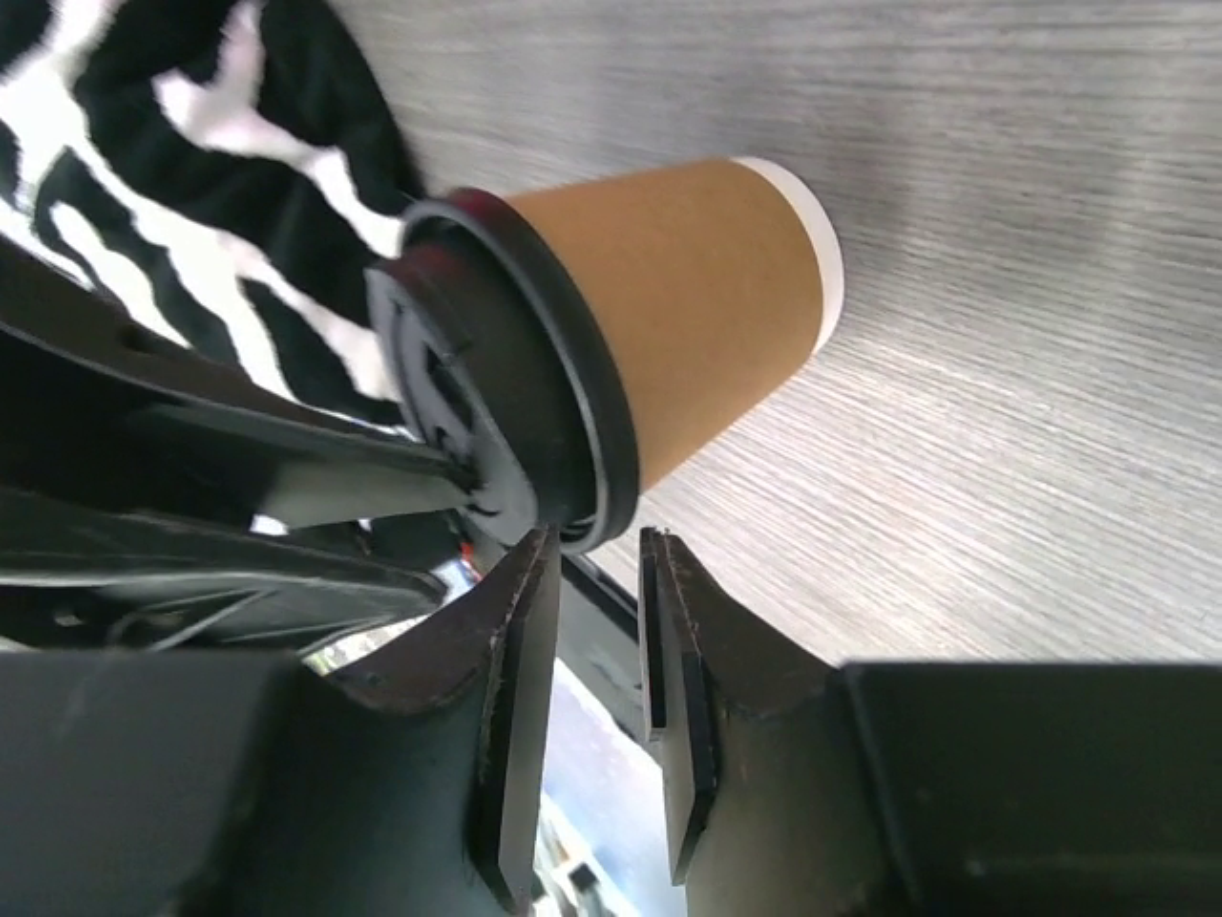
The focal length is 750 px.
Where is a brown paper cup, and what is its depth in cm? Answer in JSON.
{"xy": [707, 266], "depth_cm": 16.6}
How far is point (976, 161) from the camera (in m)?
0.155
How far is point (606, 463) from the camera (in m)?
0.150
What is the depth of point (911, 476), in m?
0.208
